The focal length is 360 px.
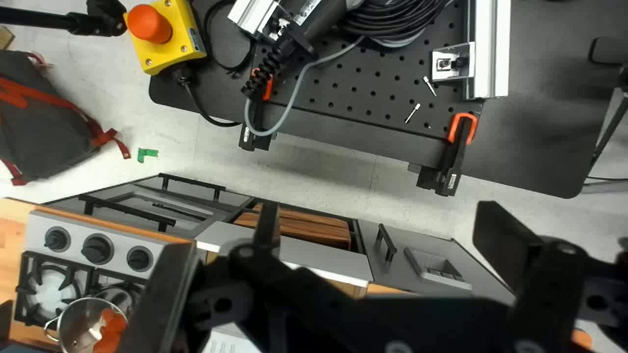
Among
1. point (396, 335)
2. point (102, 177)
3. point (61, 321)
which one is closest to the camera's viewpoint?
point (396, 335)

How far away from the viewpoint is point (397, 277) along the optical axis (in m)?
0.73

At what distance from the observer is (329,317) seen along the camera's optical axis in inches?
3.15

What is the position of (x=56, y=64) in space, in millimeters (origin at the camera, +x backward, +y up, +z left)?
(-1281, 403, 916)

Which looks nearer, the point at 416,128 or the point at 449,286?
the point at 416,128

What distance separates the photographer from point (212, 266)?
11.4 cm

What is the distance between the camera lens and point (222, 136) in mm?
1258

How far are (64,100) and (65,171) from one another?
0.27m

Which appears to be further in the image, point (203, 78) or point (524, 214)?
point (524, 214)

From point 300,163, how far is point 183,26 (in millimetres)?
776

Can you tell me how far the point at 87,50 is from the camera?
1267mm

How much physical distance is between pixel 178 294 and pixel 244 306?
0.03 m

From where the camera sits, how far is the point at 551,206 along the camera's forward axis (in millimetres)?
1193

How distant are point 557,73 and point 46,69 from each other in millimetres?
1532

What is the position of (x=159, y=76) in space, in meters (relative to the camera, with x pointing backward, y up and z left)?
(-0.579, 0.163, 0.249)

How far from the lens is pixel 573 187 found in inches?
21.59

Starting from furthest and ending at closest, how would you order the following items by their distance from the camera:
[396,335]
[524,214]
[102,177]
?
[102,177] → [524,214] → [396,335]

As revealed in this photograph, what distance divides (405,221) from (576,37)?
2.626 ft

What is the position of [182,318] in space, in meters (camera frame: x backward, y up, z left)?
(-0.085, -0.033, 0.031)

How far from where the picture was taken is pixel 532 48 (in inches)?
20.63

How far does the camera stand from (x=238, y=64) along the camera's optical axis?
53.6 centimetres

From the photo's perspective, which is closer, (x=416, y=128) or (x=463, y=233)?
(x=416, y=128)

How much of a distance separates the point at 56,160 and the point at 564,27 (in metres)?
1.44
